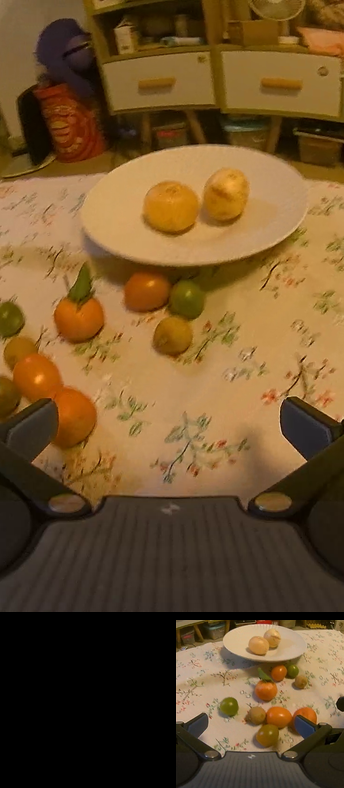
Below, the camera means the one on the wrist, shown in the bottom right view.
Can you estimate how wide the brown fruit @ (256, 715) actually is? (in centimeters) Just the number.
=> 2.7
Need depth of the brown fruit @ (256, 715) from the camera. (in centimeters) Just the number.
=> 18.8
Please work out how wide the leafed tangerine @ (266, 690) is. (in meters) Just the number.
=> 0.039
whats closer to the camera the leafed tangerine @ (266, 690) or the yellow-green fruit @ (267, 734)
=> yellow-green fruit
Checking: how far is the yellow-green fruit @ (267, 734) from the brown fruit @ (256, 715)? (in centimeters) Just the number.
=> 3.4
